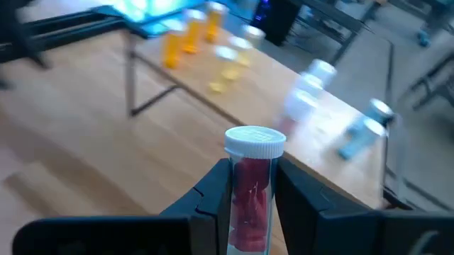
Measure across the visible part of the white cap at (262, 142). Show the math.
Actual size: about 2.4 cm
Edge pixels: (225, 139), (283, 144)
Apparent size = sqrt((283 - 225)^2 + (144 - 139)^2) = 58 px
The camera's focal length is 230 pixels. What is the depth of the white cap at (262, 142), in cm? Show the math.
Distance from the camera = focal length * actual size / apparent size = 230 * 2.4 / 58 = 9.5 cm
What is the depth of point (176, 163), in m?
0.402
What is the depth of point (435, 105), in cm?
301.6
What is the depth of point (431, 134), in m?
2.481
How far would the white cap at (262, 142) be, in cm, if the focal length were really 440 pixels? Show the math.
Distance from the camera = focal length * actual size / apparent size = 440 * 2.4 / 58 = 18.2 cm
